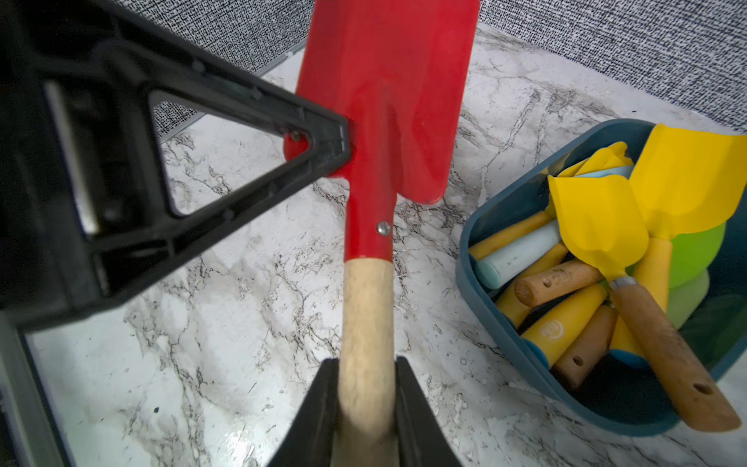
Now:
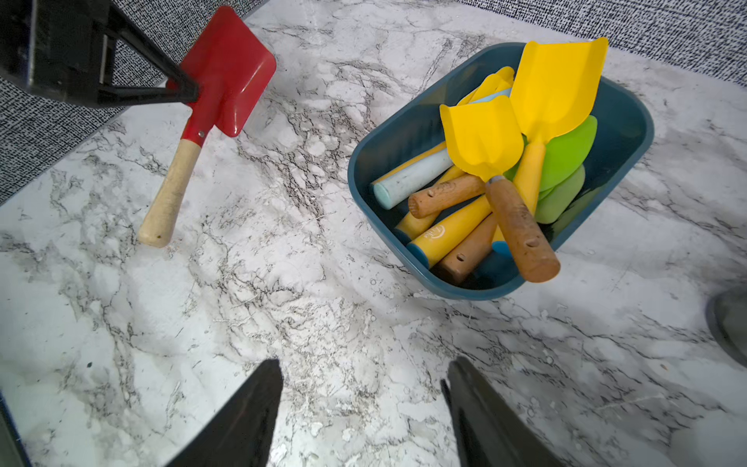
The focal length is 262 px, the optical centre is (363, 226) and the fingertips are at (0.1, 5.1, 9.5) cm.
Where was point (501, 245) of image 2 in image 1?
[626, 355]
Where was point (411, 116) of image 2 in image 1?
[521, 188]
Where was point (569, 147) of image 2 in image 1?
[693, 242]
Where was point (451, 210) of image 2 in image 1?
[559, 299]
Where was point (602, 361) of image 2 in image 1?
out of view
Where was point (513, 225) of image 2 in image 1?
[668, 354]
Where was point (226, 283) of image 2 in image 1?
[302, 338]
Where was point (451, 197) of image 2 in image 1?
[567, 288]
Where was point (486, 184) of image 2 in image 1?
[609, 281]
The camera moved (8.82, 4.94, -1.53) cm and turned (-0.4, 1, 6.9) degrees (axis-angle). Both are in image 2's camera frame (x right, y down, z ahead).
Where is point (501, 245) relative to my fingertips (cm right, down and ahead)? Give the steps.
Match in image 1: (626, 355)
Lens distortion: small
Without the rotation = (626, 355) rotated by (0.4, -1, -6.9) degrees = (629, 319)
Parallax in x = 629 − 501 = 128 px
Pixels from centre = 629 − 363 = 266 px
Depth = (focal length × move right − pixels from centre × move ahead) / parallax = (262 × 8.82 − 266 × (-1.53)) / 128 = (2310.84 − (-406.98)) / 128 = 2717.82 / 128 = 21.2 cm
Right of the camera = (x − centre x) × depth / focal length = (501 − 363) × 21.2 / 262 = 11.2 cm
Down from the camera = (y − centre y) × depth / focal length = (245 − 226) × 21.2 / 262 = 1.5 cm
Offset = (right, down, depth) − fingertips = (11.2, 1.5, 21.2) − (0.1, 5.1, 9.5) = (11.1, -3.6, 11.7) cm
Between the fingers? no
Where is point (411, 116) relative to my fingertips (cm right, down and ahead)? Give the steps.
Match in image 1: (521, 188)
Lens distortion: small
Without the rotation = (521, 188) rotated by (0.4, -1, -6.9) degrees = (509, 168)
Parallax in x = 509 − 411 = 98 px
Pixels from centre = 509 − 363 = 146 px
Depth = (focal length × move right − pixels from centre × move ahead) / parallax = (262 × 8.82 − 146 × (-1.53)) / 98 = (2310.84 − (-223.38)) / 98 = 2534.22 / 98 = 25.9 cm
Right of the camera ≈ 4.8 cm
Down from the camera ≈ -10.1 cm
Offset = (right, down, depth) − fingertips = (4.8, -10.1, 25.9) − (0.1, 5.1, 9.5) = (4.7, -15.2, 16.4) cm
Between the fingers? no
